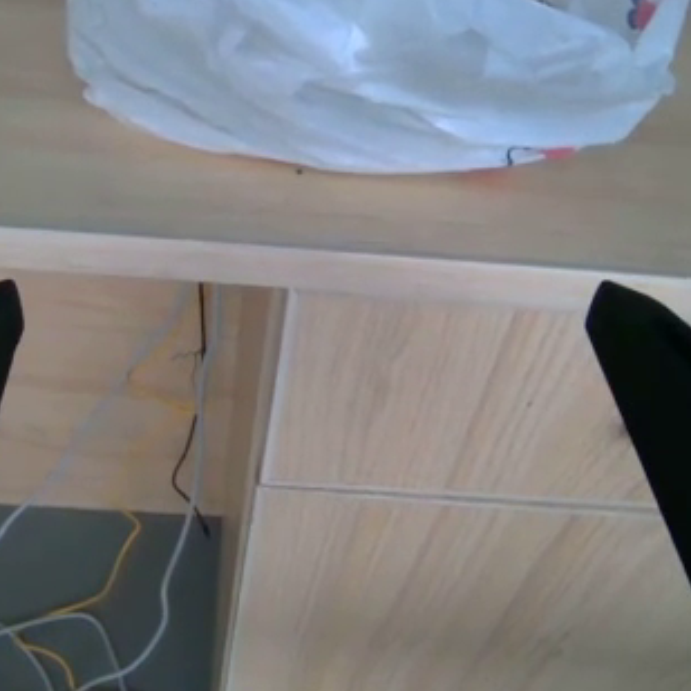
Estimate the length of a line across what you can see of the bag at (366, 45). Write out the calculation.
True size ≈ 26.8 cm
Opposite edges: (68, 45), (676, 45)
Apparent size = 676 - 68 = 608 px
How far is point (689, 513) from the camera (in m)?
0.10
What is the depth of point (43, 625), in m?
1.09
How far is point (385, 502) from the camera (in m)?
0.38
